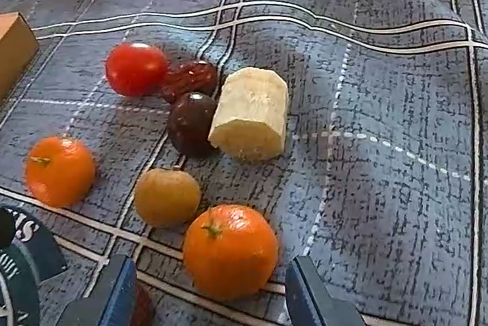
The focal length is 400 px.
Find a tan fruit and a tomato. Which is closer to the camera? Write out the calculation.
Tan fruit: at (167, 197), depth ≈ 16.0 cm
Tomato: at (134, 67), depth ≈ 21.2 cm
Depths: 16.0 < 21.2
Closer to the camera: tan fruit
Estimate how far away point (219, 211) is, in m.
0.14
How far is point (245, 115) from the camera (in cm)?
15.9
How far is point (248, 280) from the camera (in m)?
0.13
